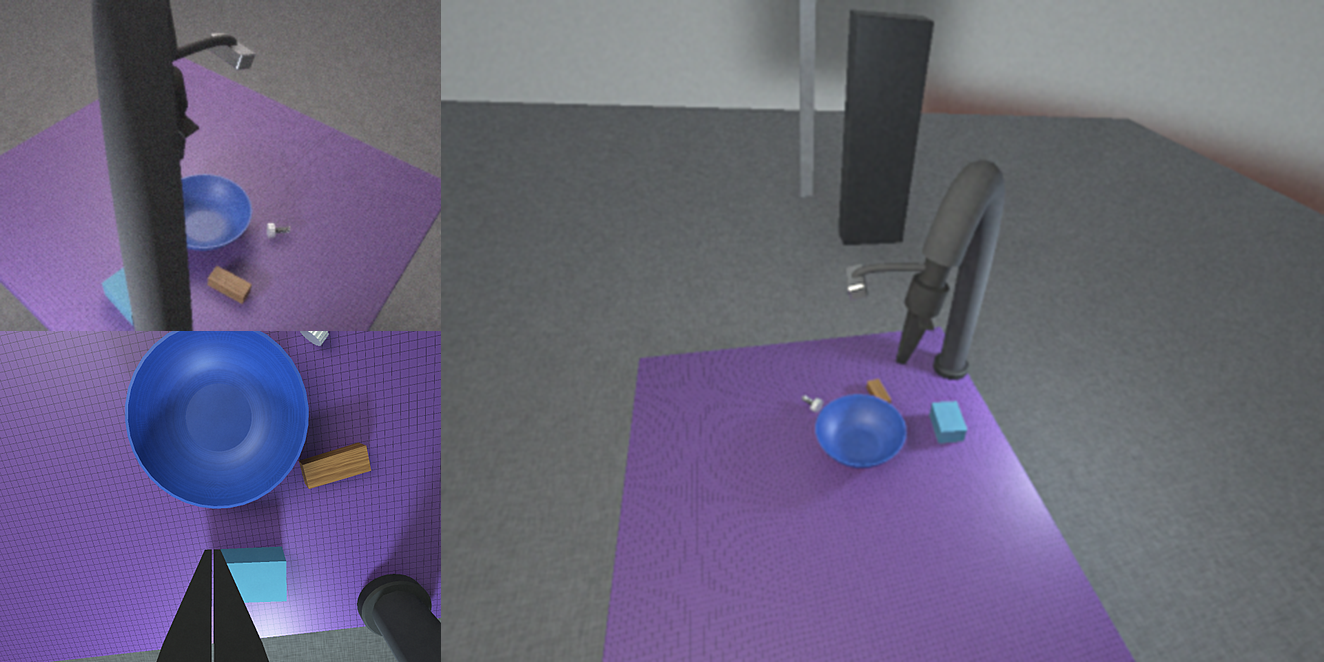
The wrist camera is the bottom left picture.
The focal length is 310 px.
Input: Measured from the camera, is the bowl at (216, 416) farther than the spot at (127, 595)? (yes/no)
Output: no
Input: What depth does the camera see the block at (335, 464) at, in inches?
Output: approximately 14.0 in
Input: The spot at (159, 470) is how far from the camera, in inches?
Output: approximately 13.7 in
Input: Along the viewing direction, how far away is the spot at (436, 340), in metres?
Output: approximately 0.335 m
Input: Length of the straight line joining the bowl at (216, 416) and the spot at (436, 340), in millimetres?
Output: approximately 247 mm
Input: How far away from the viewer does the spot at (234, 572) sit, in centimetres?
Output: approximately 38.9 cm
